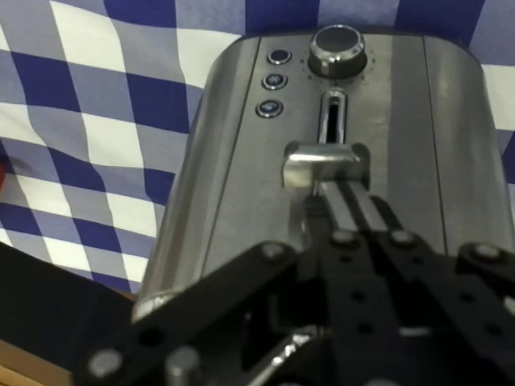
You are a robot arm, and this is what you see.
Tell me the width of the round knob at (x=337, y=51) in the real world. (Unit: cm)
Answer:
About 2.4 centimeters.
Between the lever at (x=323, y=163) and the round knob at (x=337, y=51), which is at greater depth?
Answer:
That's the round knob.
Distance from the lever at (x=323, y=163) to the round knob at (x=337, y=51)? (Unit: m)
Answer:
roughly 0.068 meters
